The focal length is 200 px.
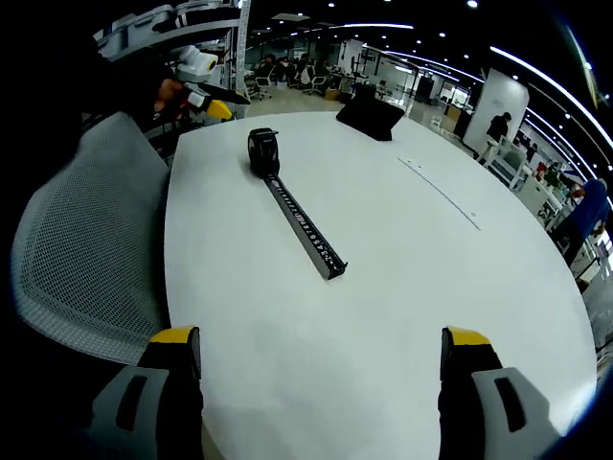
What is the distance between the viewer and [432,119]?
13.870 feet

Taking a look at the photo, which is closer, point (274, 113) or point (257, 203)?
point (257, 203)

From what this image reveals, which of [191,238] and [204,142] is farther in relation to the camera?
[204,142]

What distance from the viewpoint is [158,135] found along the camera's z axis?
78.9 cm

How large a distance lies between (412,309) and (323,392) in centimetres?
15.3

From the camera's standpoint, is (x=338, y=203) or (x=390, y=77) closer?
(x=338, y=203)

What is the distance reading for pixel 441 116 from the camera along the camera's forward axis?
4.39m

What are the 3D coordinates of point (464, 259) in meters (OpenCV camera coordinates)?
(0.276, 0.044, 0.299)

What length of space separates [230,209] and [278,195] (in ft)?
0.27

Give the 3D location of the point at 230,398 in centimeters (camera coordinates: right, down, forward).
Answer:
(-8.5, 16.6, 14.4)

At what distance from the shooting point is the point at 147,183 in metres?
0.28

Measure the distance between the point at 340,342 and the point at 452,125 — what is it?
647.4cm

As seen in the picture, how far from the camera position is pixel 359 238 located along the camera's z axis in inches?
11.89

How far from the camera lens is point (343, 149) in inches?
19.65

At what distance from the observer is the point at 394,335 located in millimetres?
208

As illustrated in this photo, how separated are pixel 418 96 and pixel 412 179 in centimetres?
641.5

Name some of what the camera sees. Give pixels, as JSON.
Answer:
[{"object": "mesh chair", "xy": [85, 240]}]

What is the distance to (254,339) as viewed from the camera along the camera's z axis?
19.2 cm
